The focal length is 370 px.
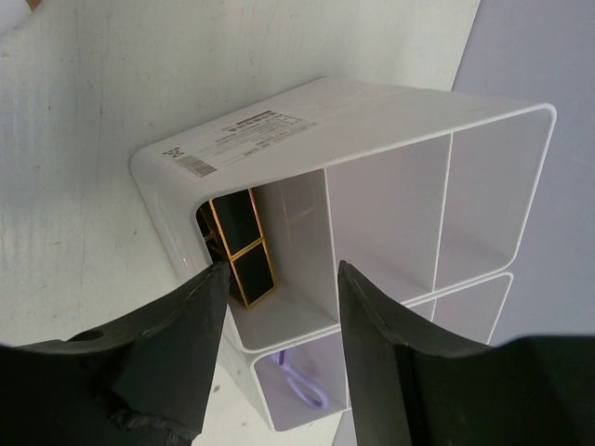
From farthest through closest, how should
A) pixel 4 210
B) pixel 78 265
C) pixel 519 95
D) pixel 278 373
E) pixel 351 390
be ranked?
pixel 519 95, pixel 278 373, pixel 78 265, pixel 4 210, pixel 351 390

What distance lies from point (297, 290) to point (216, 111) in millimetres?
107

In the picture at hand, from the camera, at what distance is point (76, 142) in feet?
0.522

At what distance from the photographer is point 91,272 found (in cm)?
18.7

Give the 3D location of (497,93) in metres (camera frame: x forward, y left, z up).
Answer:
(0.322, -0.179, 0.121)

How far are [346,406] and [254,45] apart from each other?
0.233m

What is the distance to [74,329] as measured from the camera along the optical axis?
0.193 m

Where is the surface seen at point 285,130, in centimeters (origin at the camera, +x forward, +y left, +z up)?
(16.2, 0.5, 4.4)

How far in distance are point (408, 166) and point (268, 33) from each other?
0.107 meters

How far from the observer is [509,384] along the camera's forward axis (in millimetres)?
36

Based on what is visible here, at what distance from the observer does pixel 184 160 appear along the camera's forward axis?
5.93 inches

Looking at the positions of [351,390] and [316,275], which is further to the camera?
[316,275]

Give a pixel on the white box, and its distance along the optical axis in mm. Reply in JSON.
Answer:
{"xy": [279, 121], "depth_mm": 173}

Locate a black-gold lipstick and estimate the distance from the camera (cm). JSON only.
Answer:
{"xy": [244, 243], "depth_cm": 18.3}

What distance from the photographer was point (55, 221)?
166 millimetres

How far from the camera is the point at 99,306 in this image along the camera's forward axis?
7.75 inches

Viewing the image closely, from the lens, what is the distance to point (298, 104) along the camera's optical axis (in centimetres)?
19.1

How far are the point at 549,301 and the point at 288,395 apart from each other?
9.20 inches

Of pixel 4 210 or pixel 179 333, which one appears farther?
pixel 4 210
